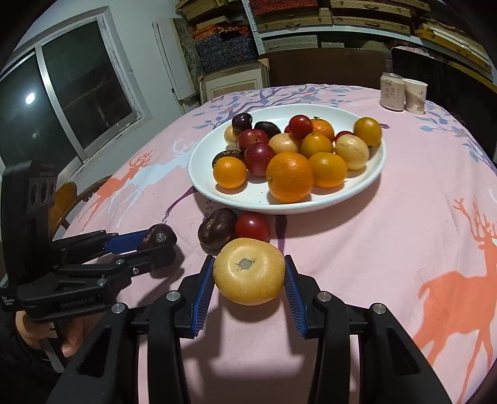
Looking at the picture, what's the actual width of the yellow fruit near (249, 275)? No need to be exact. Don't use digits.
Four centimetres.
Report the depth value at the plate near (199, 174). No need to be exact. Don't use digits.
Twenty-three centimetres.
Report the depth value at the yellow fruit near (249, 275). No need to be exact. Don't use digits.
Ten centimetres.
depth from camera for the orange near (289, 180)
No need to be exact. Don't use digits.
Sixteen centimetres.
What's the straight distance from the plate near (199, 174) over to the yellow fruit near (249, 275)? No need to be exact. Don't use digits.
Seventeen centimetres.
